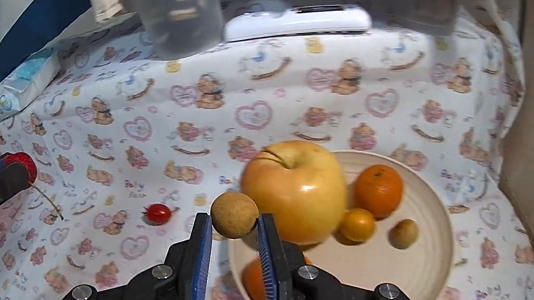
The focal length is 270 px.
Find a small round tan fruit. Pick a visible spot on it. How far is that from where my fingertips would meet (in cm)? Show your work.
Where the fingertips would meet: at (236, 225), depth ≈ 12.9 cm
Small round tan fruit: at (234, 215), depth ≈ 11.5 cm
Forward = object depth - fingertip depth = 11.5 - 12.9 = -1.4 cm
Right of the fingertips ≈ -0.1 cm
Down from the fingertips ≈ -0.8 cm
Total distance = √(forward² + right² + down²) = √((-1.4)² + (-0.1)² + (-0.8)²) = 1.6 cm
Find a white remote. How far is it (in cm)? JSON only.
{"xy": [298, 22], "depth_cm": 21.4}
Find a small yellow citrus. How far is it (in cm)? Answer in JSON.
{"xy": [357, 225], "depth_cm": 19.5}
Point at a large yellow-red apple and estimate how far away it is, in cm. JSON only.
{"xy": [295, 191], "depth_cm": 18.2}
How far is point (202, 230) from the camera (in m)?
0.100
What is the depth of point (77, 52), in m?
0.356
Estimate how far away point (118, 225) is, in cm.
29.0
